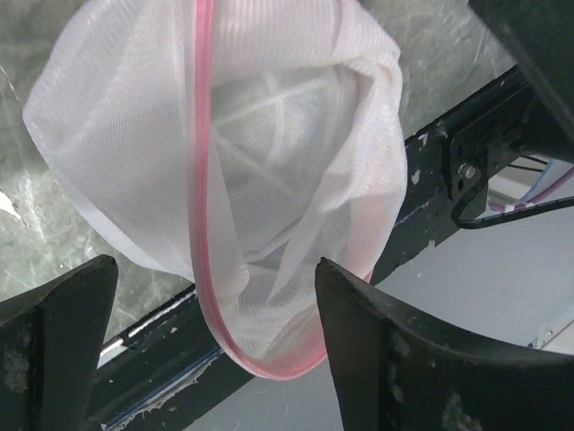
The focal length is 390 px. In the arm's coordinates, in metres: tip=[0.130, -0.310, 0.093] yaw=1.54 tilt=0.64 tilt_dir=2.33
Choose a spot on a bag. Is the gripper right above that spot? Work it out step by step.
Bag: pixel (235, 159)
Where the gripper would land: (151, 192)
Offset right in the image ≈ 0.052 m
Offset up in the image ≈ 0.013 m
Image right, in the arm's axes = (cos(yaw), sin(yaw)) = (cos(1.54), sin(1.54)) = (0.031, 1.000)
Image up, in the arm's axes = (-sin(yaw), cos(yaw)) = (-1.000, 0.031)
Move = offset right * image right + offset up * image up = 0.052 * (0.031, 1.000) + 0.013 * (-1.000, 0.031) = (-0.011, 0.052) m
Target = tip + move = (0.130, -0.310) + (-0.011, 0.052) = (0.119, -0.258) m
Distance to move = sqrt((-0.011)^2 + 0.052^2) = 0.053 m
Lined up (within 0.02 m)? 0.053 >= 0.02, so no
